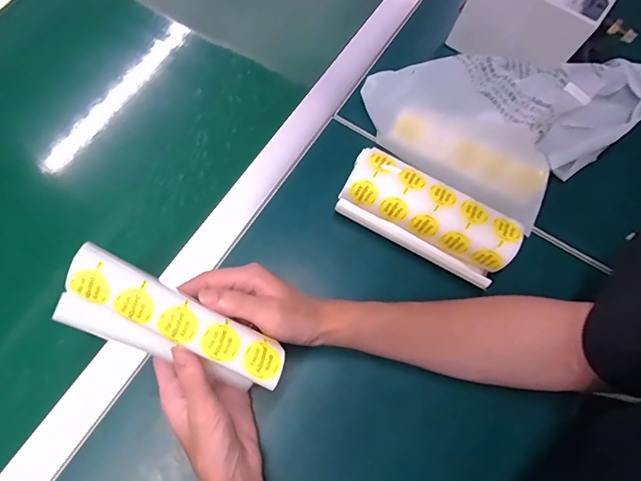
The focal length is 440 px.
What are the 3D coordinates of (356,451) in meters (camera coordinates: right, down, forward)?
(0.029, 0.183, 0.388)

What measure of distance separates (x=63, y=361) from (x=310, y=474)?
24.9cm

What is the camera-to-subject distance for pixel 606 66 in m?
0.51

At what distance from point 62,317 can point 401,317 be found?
10.50 inches

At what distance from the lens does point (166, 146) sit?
479 mm

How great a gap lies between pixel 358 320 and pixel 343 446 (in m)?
0.11

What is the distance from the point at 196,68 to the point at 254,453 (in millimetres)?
432

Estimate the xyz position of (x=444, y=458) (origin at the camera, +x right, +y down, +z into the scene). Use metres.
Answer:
(0.100, 0.181, 0.382)

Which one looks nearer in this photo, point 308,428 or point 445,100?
point 308,428

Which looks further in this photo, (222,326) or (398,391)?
(398,391)

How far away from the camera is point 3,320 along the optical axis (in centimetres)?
72.5

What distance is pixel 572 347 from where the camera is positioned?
0.38m

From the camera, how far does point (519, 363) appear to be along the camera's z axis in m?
0.39

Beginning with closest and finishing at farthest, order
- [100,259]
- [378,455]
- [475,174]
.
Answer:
[100,259], [378,455], [475,174]

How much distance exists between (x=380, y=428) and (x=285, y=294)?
14.8 centimetres

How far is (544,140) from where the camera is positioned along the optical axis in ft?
1.64

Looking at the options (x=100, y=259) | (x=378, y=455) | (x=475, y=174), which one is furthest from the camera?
(x=475, y=174)

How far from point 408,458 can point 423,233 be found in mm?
199

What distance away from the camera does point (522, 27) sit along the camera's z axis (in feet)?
1.66

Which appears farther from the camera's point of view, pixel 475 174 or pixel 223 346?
pixel 475 174

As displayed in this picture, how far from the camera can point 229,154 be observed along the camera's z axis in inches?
19.02

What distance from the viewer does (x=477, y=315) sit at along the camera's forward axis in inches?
15.37

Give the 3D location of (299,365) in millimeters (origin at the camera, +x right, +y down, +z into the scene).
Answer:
(-21, 116, 409)
